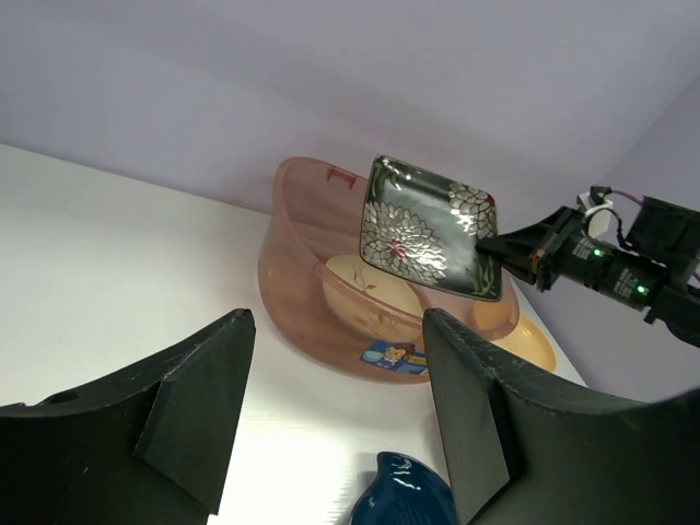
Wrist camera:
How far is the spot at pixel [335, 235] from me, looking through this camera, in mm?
~803 millimeters.
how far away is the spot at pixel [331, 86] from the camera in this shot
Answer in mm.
~675 millimeters.
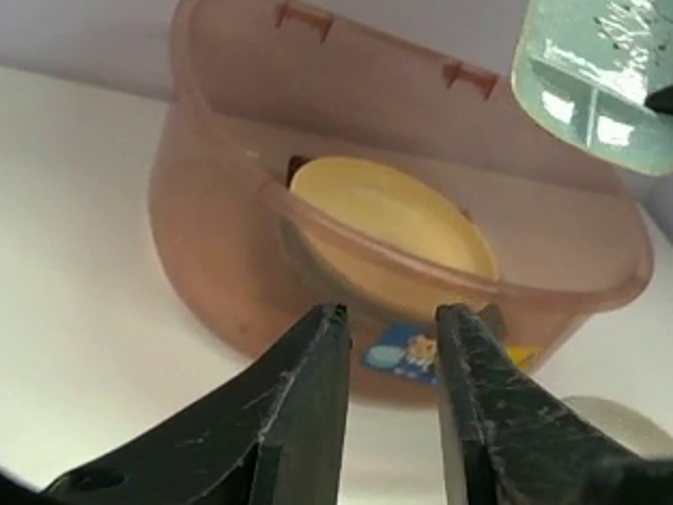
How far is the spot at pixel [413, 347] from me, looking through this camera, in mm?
~573 millimeters.
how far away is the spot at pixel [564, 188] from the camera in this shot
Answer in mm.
~785 millimeters.
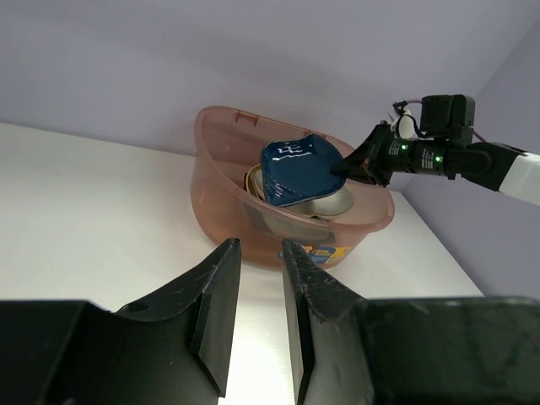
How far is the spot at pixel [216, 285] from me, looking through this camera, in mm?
~92 millimeters.
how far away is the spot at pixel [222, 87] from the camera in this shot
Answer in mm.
~696 millimeters.
